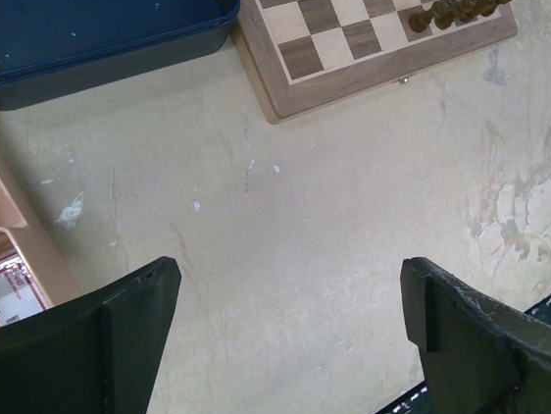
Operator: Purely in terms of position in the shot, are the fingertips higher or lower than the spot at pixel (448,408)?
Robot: higher
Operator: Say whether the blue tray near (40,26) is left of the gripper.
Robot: yes
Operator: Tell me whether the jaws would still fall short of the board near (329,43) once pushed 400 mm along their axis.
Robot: no
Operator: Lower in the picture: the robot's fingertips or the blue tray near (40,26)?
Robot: the robot's fingertips
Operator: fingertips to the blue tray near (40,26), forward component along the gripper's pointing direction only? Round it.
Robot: 20 cm
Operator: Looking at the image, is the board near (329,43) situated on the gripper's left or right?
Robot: right
